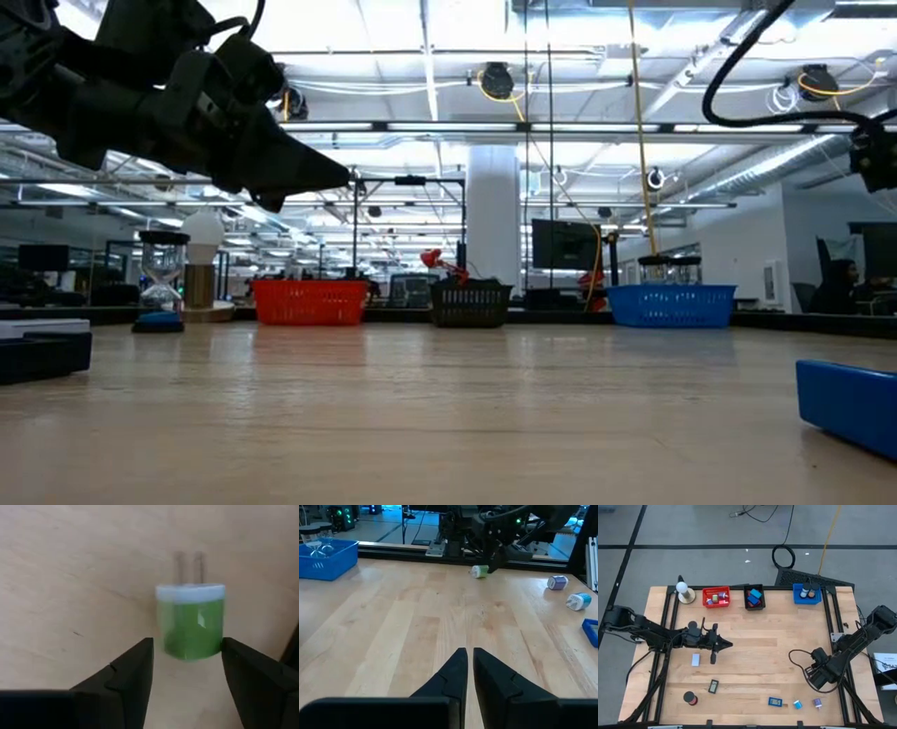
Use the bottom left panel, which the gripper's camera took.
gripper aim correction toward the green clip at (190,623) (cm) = right: 0.1 / up: 1.3
